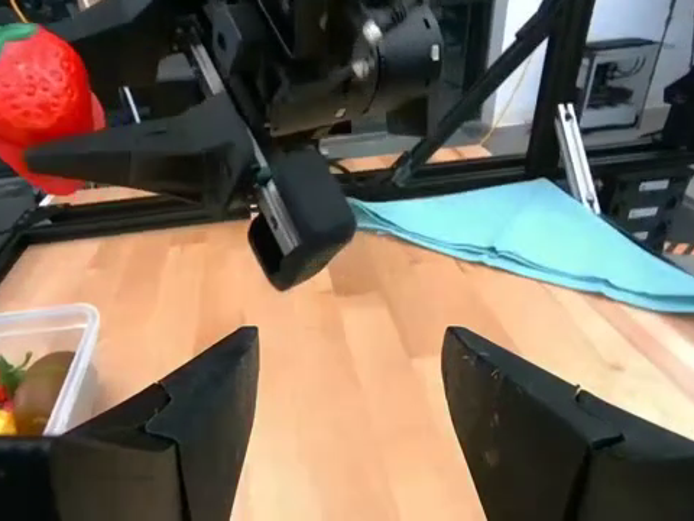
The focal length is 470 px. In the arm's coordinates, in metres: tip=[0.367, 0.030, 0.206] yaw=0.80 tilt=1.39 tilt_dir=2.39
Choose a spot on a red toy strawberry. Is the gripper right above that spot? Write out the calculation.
Red toy strawberry: at (20, 80)
Spot straight below the gripper: below the picture
Error right in the picture: about -0.105 m
Error up in the picture: about 0.082 m
Picture right, in the arm's axes = (cos(yaw), sin(yaw)) = (cos(0.80), sin(0.80)) = (0.697, 0.717)
Picture up, in the arm's axes = (-sin(yaw), cos(yaw)) = (-0.717, 0.697)
Move = error right * picture right + error up * picture up = -0.105 * (0.697, 0.717) + 0.082 * (-0.717, 0.697) = (-0.132, -0.018) m
Target = tip + move = (0.367, 0.030) + (-0.132, -0.018) = (0.235, 0.012) m
Distance to move = sqrt((-0.132)^2 + (-0.018)^2) = 0.133 m
Lined up (within 0.02 m)? 0.133 >= 0.02, so no
